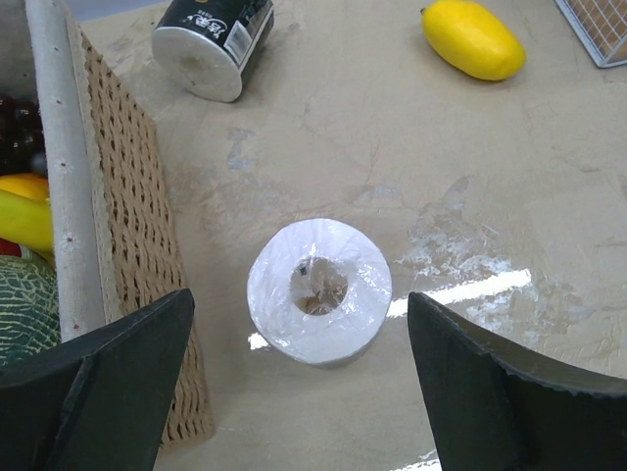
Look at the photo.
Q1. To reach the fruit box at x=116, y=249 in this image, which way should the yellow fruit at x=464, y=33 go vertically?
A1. Down

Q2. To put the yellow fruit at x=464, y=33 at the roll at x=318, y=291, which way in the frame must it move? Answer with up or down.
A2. Down

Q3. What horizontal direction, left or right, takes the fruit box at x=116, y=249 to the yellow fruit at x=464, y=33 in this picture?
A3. Right

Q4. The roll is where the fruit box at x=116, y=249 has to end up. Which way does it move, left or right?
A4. Right

